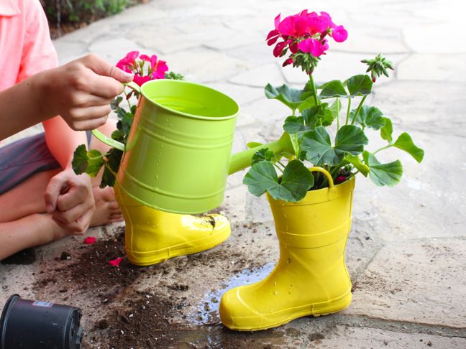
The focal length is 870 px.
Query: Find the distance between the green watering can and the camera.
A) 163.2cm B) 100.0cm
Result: B) 100.0cm
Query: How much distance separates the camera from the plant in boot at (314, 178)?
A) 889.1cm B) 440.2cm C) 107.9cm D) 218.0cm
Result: C) 107.9cm
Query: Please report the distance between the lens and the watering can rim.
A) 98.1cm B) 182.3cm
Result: A) 98.1cm
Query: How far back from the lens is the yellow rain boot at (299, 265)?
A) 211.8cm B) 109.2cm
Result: B) 109.2cm
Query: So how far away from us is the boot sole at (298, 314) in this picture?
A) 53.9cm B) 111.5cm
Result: B) 111.5cm
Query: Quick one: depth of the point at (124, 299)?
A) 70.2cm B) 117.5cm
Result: B) 117.5cm
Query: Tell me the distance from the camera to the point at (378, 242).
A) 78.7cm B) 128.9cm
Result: B) 128.9cm
